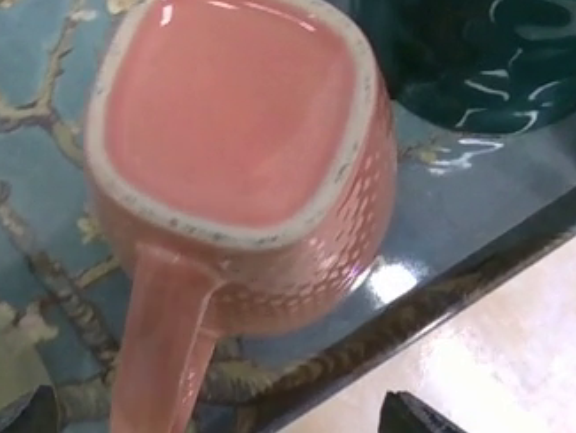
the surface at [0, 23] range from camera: 25.5 cm
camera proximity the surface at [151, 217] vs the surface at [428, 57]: the surface at [151, 217]
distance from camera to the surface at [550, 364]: 23.7 cm
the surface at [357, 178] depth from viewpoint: 14.3 cm
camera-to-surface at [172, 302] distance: 14.7 cm
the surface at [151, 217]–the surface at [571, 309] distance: 15.5 cm
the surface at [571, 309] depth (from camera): 24.0 cm
